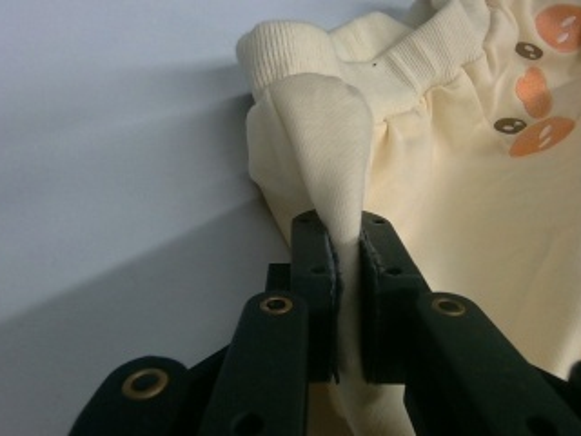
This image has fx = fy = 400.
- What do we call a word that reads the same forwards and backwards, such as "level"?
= A word that reads the same in both directions is called a palindrome.
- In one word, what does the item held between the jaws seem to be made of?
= Fabric
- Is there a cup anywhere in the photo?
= No, there isn't one.
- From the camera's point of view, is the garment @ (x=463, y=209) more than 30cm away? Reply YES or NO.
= NO.
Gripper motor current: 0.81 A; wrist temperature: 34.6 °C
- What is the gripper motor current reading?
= 0.81 A
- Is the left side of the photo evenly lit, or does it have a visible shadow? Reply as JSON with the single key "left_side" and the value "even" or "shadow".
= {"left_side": "shadow"}
